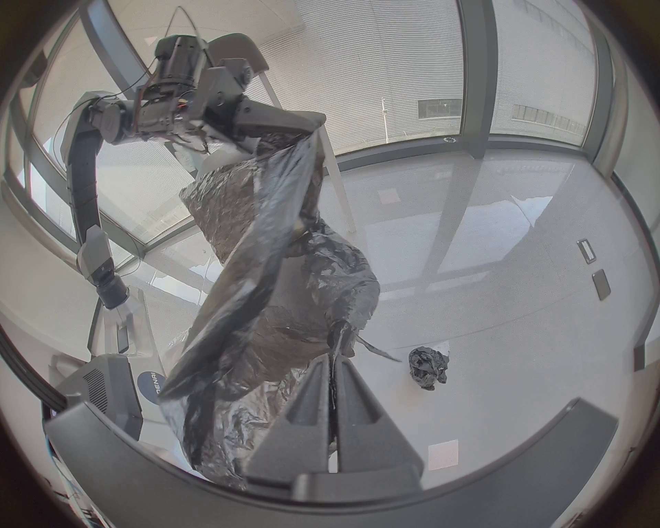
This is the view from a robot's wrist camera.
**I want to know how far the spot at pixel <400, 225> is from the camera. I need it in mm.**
around 651 millimetres

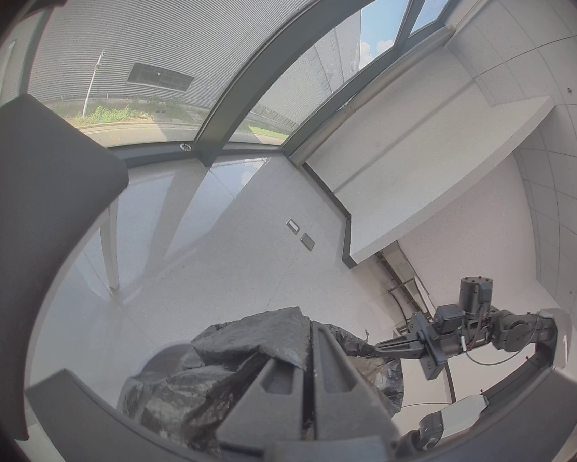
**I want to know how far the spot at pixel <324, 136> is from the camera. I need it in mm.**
around 2081 millimetres

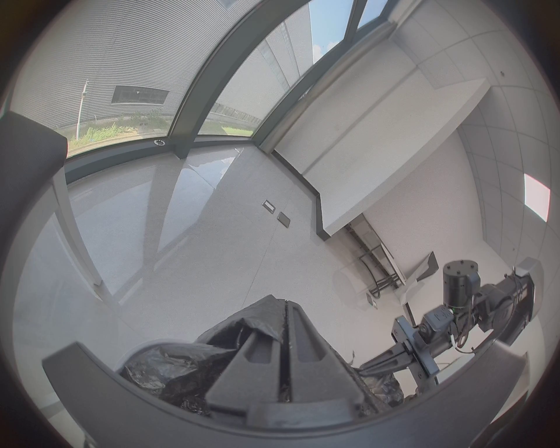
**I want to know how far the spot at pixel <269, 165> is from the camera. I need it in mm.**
around 1948 millimetres

